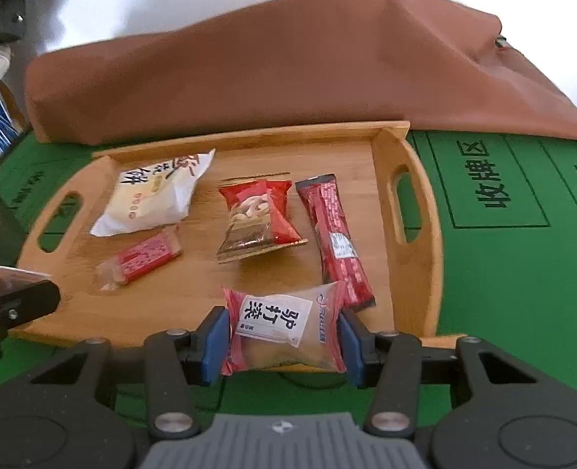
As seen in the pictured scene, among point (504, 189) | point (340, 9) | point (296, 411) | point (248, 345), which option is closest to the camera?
point (248, 345)

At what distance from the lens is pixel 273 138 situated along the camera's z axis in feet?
1.263

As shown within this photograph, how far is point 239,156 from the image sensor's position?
387mm

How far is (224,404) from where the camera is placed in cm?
21.9

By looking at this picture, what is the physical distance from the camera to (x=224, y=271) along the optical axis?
11.26 inches

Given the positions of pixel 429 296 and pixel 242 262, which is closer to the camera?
pixel 429 296

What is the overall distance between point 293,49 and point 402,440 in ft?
1.581

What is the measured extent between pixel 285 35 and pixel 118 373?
472mm

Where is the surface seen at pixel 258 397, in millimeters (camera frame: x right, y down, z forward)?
(-19, 103, 220)

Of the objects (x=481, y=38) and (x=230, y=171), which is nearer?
(x=230, y=171)

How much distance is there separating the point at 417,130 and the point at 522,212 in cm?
15.5

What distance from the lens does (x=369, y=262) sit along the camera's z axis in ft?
0.885

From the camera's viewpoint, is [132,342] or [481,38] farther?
[481,38]

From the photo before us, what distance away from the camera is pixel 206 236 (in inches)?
12.36

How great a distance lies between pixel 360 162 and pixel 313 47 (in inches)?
7.91

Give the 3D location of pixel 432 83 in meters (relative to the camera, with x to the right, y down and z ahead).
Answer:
(0.168, -0.175, 0.386)

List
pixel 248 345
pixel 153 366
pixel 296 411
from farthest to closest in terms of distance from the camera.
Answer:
pixel 296 411
pixel 248 345
pixel 153 366

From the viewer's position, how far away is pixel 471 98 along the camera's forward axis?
36.9 centimetres

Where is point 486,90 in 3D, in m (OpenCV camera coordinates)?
(0.228, -0.165, 0.362)

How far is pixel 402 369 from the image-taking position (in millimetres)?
78

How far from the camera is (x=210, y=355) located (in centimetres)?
9.9

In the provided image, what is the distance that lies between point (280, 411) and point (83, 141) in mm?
479

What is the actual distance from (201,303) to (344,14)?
42.2cm
